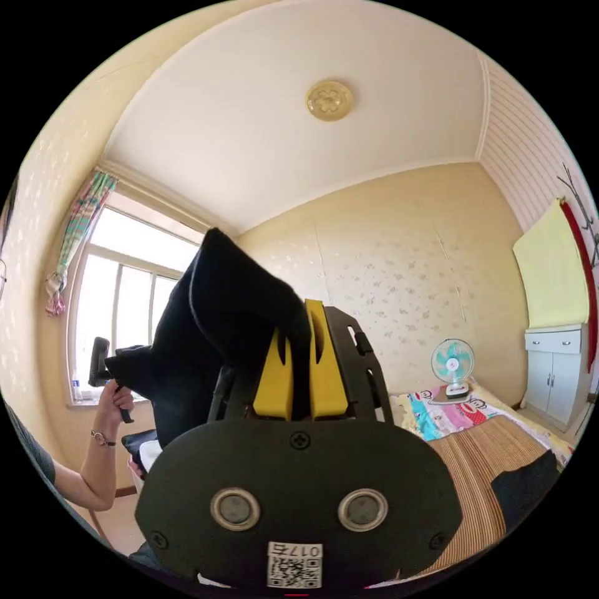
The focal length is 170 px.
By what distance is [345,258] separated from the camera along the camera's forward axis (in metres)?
2.158

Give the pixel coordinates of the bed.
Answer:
(481, 455)

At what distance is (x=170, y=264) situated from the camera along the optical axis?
2.280 m

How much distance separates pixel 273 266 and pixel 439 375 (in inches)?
106.28

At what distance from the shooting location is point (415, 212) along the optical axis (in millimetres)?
1735

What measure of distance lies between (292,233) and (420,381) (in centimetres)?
268.2

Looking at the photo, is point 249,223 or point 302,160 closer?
point 302,160

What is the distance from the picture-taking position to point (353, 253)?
6.944ft

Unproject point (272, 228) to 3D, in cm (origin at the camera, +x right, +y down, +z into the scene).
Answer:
(-50.3, -132.2, 287.1)

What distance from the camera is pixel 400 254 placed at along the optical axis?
182.9cm

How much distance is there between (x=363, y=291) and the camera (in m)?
2.015

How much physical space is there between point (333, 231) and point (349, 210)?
1.280ft

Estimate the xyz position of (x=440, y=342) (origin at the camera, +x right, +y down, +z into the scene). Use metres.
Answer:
(1.513, 0.412, 1.523)

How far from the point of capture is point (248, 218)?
2960 millimetres

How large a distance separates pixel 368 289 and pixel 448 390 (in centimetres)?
146.4

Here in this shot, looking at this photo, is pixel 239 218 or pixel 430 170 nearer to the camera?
pixel 430 170

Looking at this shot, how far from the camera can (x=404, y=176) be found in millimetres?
1801
